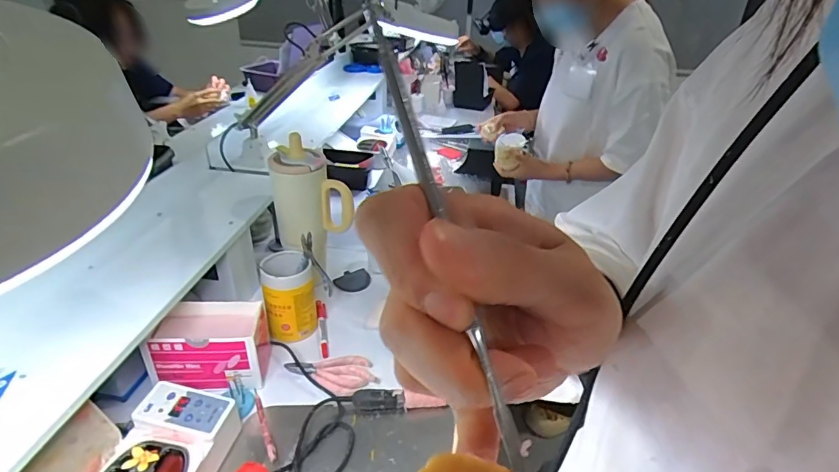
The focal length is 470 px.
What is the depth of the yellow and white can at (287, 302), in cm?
79.1
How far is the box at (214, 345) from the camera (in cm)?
70.6
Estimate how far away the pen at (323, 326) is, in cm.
81.2
